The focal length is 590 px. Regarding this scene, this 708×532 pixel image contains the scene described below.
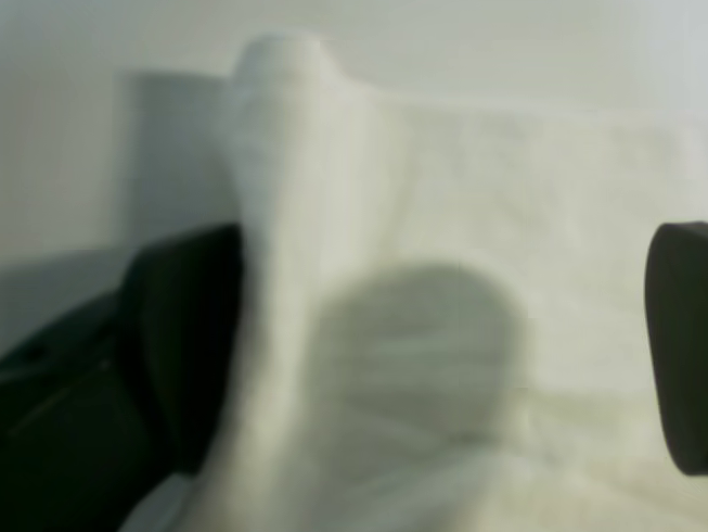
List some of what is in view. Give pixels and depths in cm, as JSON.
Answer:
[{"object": "T-shirt", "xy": [610, 216], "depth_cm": 14.4}]

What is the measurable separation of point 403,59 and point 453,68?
13 millimetres

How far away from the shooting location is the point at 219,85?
0.137 metres

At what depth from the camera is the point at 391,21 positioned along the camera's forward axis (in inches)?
5.87

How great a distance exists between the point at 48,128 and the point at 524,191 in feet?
0.330

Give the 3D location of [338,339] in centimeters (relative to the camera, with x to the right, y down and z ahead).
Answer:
(-0.3, 1.5, 12.6)

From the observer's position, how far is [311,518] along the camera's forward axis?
11.6 cm

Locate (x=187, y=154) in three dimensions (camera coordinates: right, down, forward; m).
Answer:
(-0.033, -0.023, 0.132)

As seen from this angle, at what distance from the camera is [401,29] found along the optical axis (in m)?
0.149

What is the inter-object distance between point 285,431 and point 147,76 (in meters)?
0.079

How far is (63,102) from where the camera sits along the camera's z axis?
13.1 centimetres

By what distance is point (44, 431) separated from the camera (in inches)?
2.77

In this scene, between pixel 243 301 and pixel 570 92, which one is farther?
pixel 570 92

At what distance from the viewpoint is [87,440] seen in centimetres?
7.6

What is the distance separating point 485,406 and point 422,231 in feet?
0.137

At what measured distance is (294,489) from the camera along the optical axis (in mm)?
116
